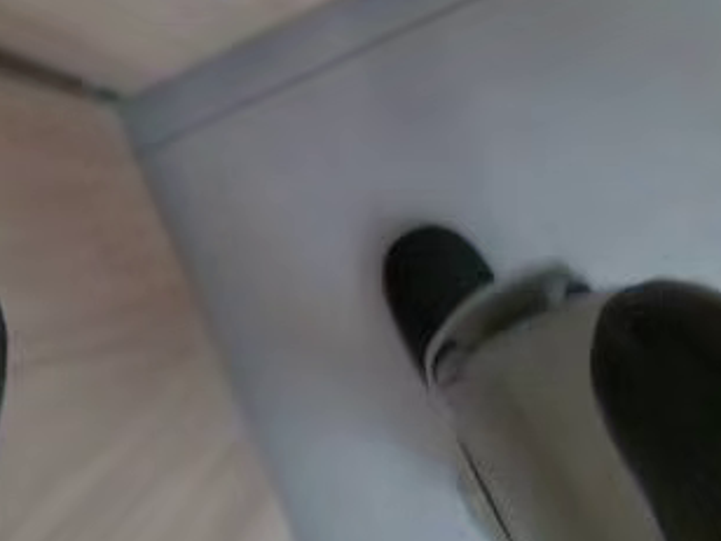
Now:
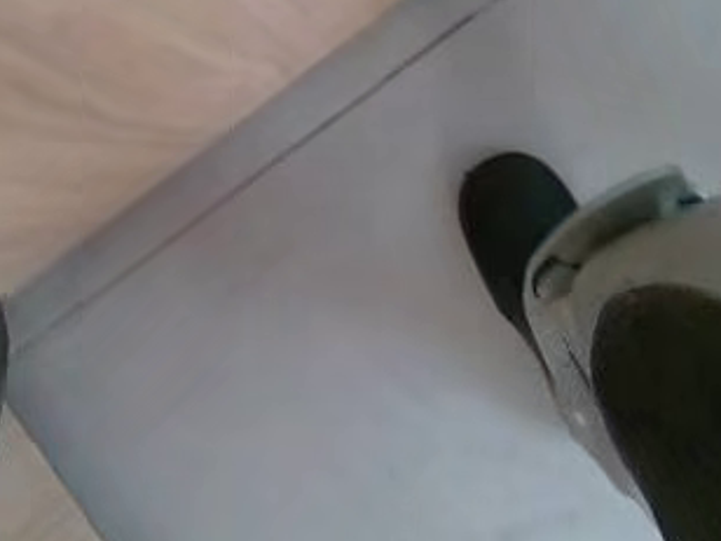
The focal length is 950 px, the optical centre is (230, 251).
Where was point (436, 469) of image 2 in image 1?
hidden
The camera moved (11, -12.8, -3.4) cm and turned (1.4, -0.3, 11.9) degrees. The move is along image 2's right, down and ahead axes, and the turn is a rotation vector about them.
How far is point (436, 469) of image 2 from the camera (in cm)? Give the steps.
Same point in image 1: hidden, so can't triangulate
Depth by eye ≈ 63.7 cm
